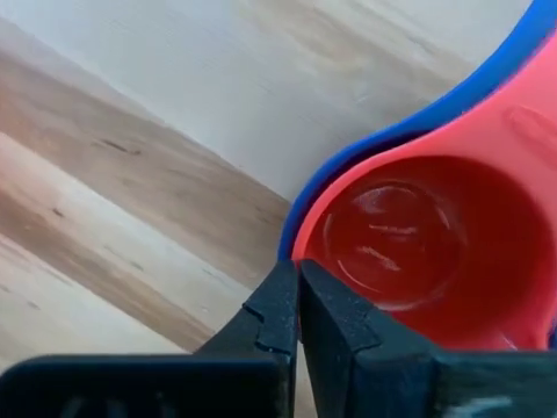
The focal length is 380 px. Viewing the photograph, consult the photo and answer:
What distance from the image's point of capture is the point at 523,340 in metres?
0.119

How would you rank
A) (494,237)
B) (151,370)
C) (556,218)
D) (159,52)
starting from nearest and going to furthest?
1. (151,370)
2. (556,218)
3. (494,237)
4. (159,52)

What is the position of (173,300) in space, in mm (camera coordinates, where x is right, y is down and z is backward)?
(-49, 43, -175)

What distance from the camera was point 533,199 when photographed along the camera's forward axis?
0.355ft

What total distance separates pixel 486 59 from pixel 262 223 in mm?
111

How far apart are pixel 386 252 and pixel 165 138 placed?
0.347 feet

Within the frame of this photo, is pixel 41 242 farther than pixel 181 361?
Yes

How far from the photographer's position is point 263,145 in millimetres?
161

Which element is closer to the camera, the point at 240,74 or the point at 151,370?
the point at 151,370

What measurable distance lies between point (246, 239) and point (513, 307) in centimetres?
10.2

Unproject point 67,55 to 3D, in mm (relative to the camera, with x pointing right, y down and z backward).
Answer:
(-91, -66, -158)

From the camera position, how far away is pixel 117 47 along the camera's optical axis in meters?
0.156

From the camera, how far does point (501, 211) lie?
0.124 m

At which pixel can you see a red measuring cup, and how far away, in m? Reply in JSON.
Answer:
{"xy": [432, 243], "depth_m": 0.155}

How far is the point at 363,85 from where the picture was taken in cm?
15.5

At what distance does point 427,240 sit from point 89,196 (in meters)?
0.148

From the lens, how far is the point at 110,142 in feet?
0.536

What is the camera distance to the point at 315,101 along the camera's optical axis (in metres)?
0.157
